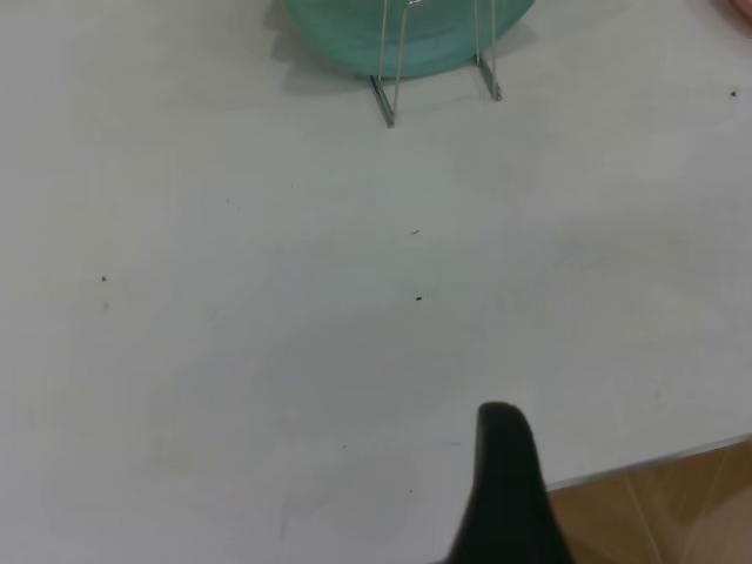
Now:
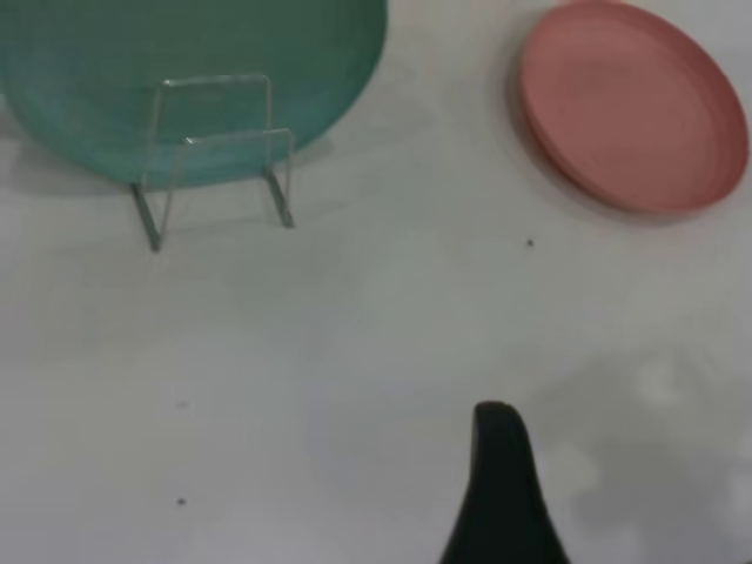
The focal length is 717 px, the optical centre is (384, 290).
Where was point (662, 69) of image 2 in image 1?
out of view
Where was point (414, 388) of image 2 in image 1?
[619, 220]
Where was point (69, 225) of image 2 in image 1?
[326, 113]
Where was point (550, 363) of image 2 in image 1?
out of view
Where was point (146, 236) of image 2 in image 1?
[383, 117]
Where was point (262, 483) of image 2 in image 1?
[484, 292]
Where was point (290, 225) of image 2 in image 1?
[499, 97]
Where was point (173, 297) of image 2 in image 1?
[405, 159]
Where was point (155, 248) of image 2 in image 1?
[390, 124]
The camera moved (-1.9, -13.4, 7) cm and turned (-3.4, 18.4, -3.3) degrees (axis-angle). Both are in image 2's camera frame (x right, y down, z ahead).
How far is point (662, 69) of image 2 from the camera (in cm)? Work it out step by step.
Match in image 1: out of view, so can't triangulate
Estimated depth ≈ 62.5 cm
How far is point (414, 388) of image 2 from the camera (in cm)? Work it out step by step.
Match in image 1: (619, 220)
Lens distortion: small
With the camera's turn undone = (619, 220) rotated by (3.4, -18.4, 3.3) degrees = (386, 188)
Disparity in y = 188 − 388 = -200 px
Pixels from centre = 188 − 290 = -102 px
Depth = (focal length × move down − pixels from centre × move ahead) / disparity = (717 × (-13.4) − (-102) × 7) / (-200) = (-9607.8 − (-714)) / (-200) = -8893.8 / (-200) = 44.5 cm
